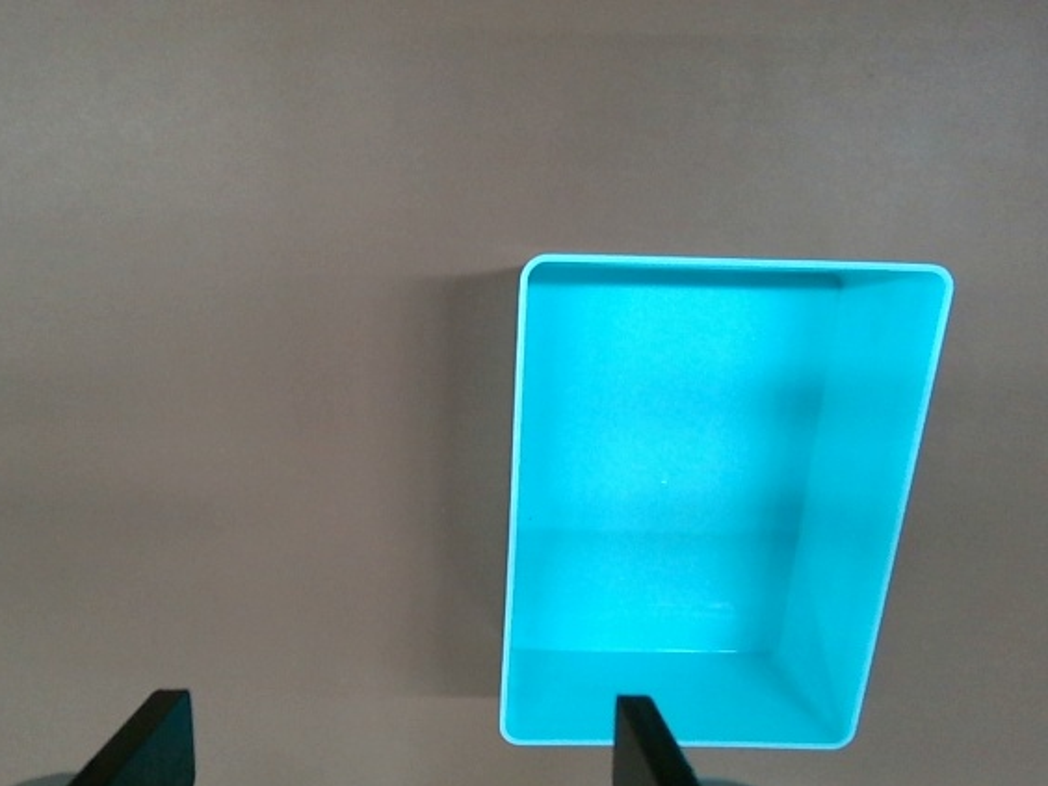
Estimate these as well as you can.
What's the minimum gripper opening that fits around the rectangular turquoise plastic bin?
250mm, roughly.
